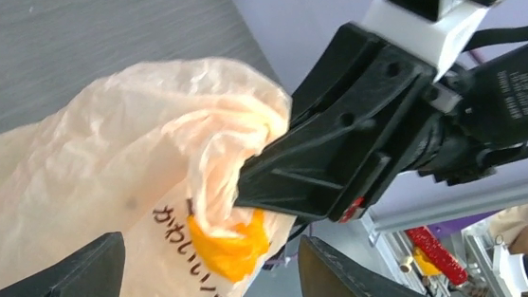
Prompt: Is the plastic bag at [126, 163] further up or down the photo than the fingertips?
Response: The plastic bag at [126, 163] is further up in the photo.

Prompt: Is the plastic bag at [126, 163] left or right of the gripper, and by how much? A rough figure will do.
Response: 4cm to the left or so.

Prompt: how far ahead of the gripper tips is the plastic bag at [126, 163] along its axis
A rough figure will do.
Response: 5cm ahead.

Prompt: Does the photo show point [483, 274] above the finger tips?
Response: No.

